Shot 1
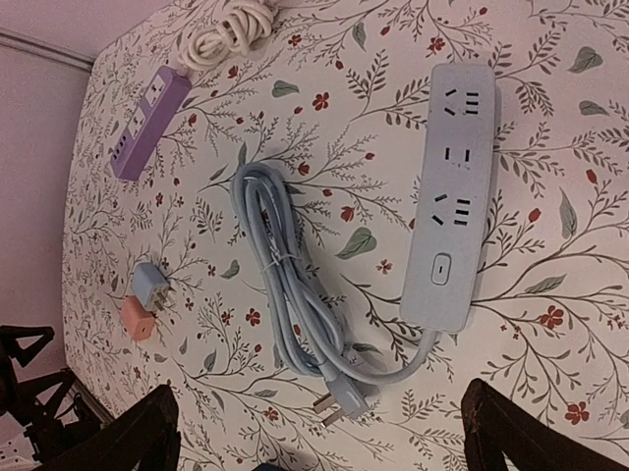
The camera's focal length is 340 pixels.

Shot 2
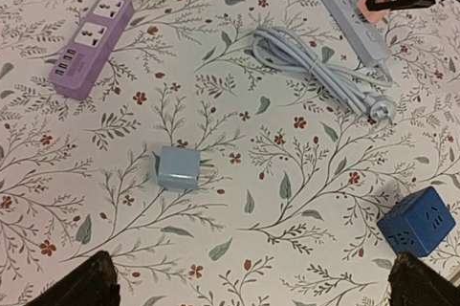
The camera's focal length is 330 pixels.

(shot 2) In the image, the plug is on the right.
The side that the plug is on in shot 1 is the left.
